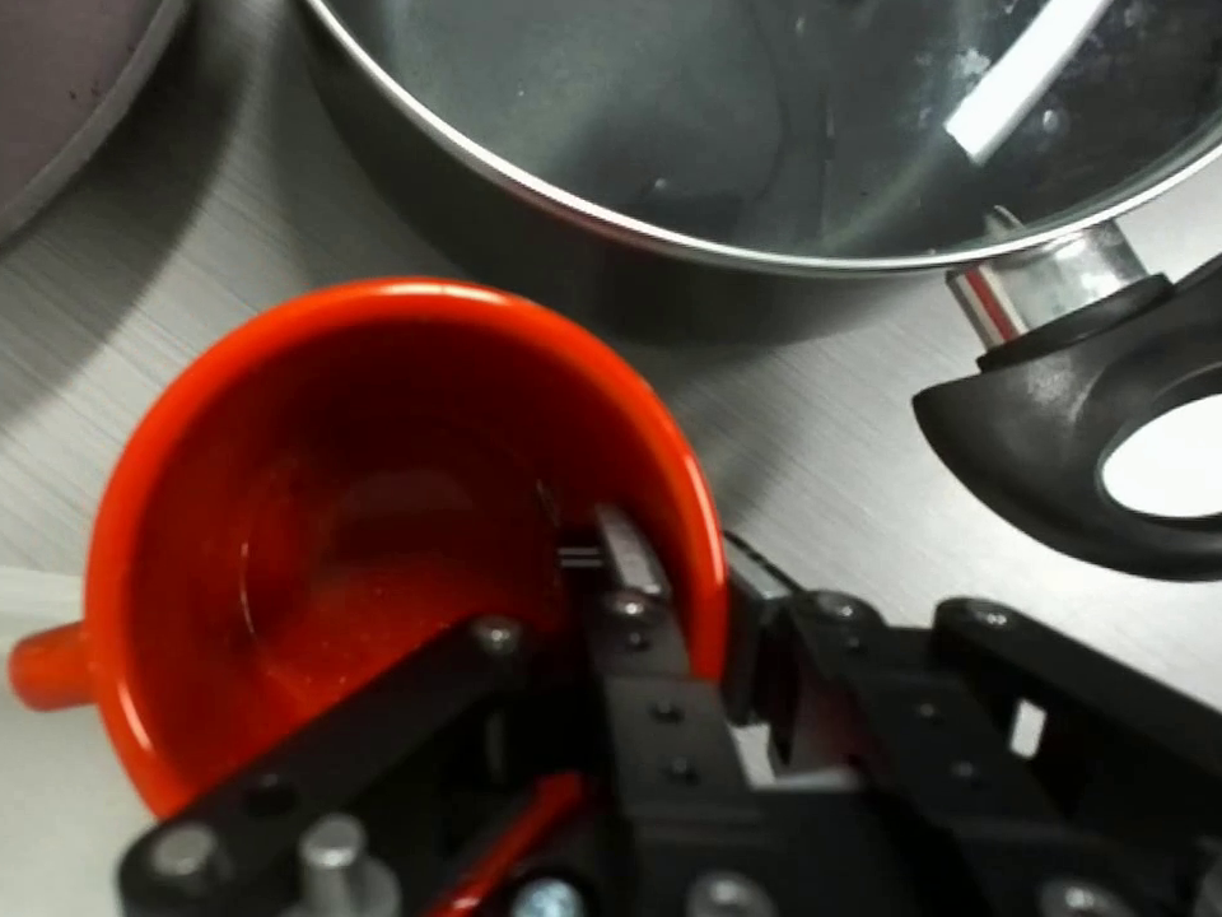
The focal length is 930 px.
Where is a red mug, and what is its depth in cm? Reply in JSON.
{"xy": [413, 424], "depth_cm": 20.3}
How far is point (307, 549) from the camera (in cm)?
20.6
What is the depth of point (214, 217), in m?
0.296
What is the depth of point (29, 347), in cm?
29.1
